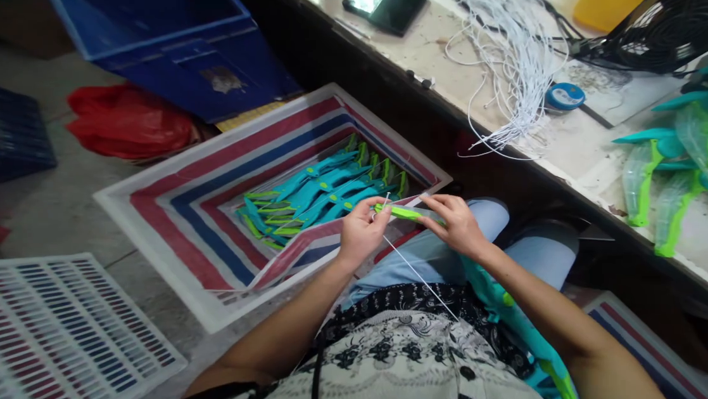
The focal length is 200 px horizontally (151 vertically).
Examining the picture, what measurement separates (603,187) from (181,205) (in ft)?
4.154

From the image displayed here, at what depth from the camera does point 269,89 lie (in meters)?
0.859

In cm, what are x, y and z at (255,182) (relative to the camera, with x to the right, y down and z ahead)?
(-41.7, -10.2, 108.4)

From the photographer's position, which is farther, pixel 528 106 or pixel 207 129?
pixel 207 129

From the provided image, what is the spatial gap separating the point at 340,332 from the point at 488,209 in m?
0.386

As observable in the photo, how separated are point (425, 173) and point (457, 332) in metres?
0.545

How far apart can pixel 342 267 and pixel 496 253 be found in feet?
0.716

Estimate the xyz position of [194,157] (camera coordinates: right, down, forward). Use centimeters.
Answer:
(-46.6, -17.2, 79.7)

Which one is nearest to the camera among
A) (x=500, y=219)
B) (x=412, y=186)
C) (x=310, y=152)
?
(x=500, y=219)

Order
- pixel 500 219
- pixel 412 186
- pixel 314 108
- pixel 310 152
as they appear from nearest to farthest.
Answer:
pixel 500 219, pixel 314 108, pixel 412 186, pixel 310 152

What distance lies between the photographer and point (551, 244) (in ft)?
1.059

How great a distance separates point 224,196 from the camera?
42.39 inches

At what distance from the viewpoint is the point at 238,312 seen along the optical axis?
70.1 cm

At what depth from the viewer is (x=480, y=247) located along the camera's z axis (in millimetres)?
250

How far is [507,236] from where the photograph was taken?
0.435 meters

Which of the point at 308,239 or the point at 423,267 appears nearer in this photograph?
the point at 423,267

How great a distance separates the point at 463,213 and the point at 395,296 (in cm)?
23.1

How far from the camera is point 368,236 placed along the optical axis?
27.8 cm

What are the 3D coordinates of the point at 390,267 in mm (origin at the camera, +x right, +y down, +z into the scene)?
(71, 172, 386)

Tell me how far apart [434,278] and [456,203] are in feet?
0.675

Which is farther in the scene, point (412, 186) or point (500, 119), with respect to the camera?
point (412, 186)

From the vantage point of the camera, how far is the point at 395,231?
0.970 meters

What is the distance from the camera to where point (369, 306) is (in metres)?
0.348
